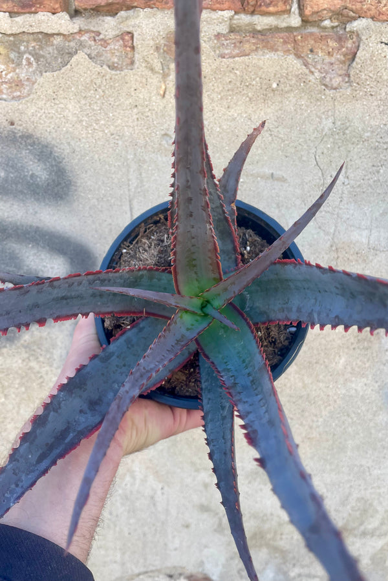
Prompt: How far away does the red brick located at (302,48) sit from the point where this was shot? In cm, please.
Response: 66.2

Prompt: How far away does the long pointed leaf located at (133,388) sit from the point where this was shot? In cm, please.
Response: 35.5

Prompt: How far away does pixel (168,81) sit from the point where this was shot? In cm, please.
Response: 66.9

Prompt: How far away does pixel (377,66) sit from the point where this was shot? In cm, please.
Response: 66.1

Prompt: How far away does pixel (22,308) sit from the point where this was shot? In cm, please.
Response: 39.2

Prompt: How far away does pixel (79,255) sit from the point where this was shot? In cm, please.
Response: 67.6

